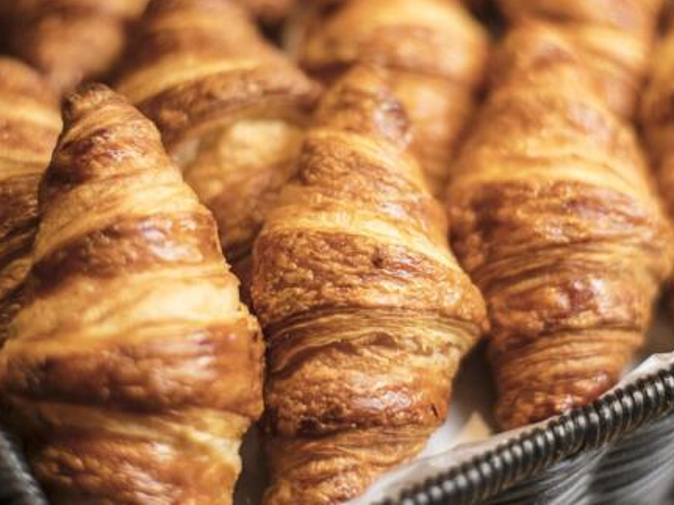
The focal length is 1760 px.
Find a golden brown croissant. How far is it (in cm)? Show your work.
Pixel: (557, 230)
Endpoints: (541, 24), (570, 408)
Size in the image = √((570 − 541)² + (408 − 24)²) = 385 px
True size ≈ 12.7 cm
Distance from the camera = focal length × true size / size in the image = 1760 × 12.7 / 385 = 58.1 cm
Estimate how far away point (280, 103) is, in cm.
59.2
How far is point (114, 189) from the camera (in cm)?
51.4
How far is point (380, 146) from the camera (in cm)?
57.0
